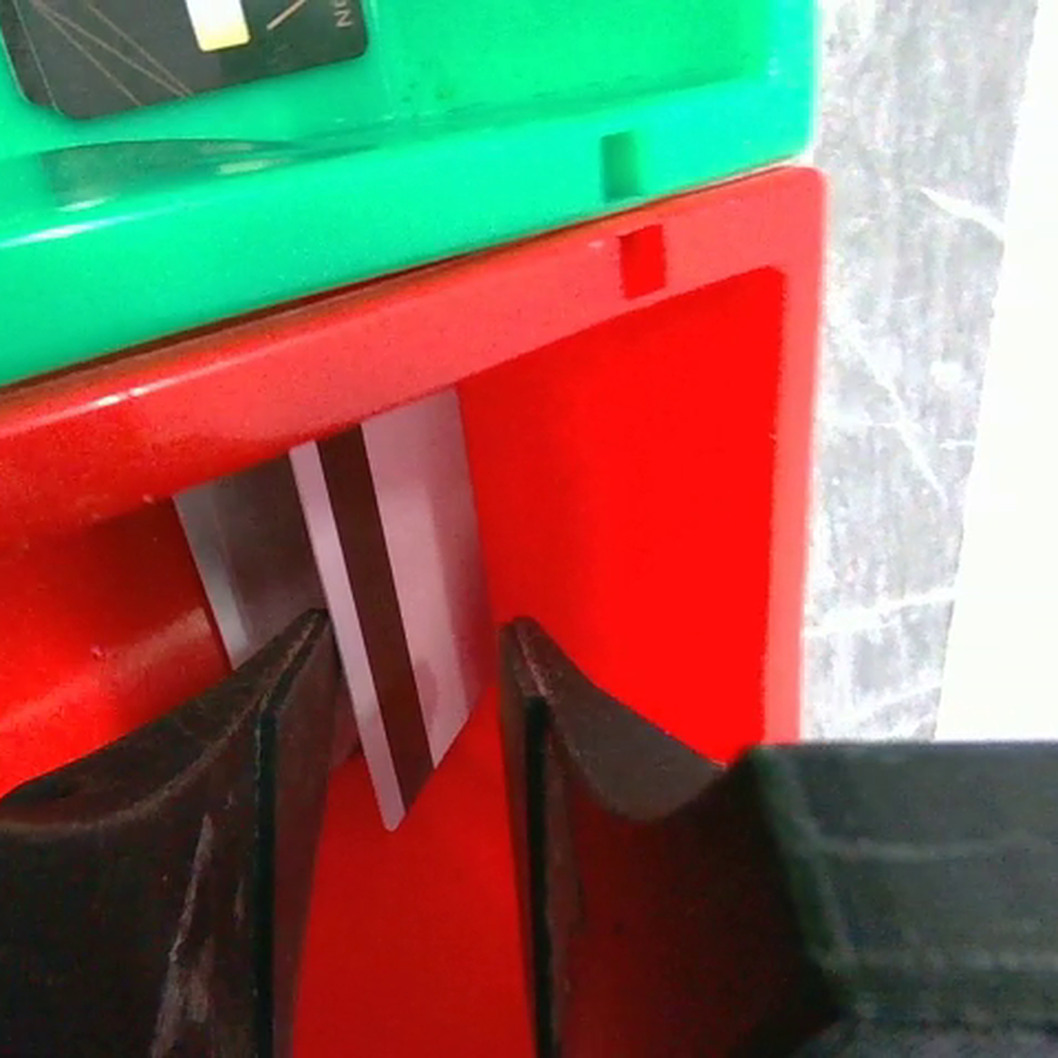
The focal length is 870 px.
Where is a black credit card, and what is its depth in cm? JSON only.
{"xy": [89, 56], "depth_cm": 12.1}
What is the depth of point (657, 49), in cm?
10.8
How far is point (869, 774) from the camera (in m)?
0.033
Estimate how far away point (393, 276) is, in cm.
8.0
